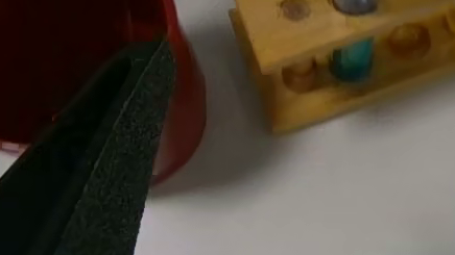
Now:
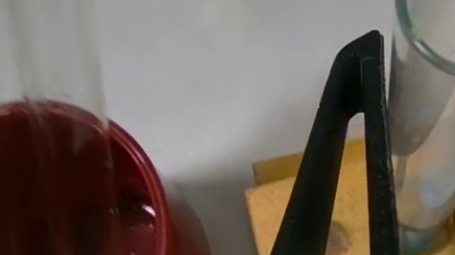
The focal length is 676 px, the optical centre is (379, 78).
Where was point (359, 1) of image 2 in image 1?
out of view
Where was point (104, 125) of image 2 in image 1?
out of view
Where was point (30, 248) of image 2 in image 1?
[63, 70]
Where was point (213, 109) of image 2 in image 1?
out of view
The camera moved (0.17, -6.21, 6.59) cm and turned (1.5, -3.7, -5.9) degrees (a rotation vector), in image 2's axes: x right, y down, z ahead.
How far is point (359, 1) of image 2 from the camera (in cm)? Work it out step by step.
In image 1: out of view, so can't triangulate
Depth: about 30.0 cm
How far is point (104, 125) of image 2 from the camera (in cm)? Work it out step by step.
In image 1: out of view, so can't triangulate
Depth: about 18.1 cm
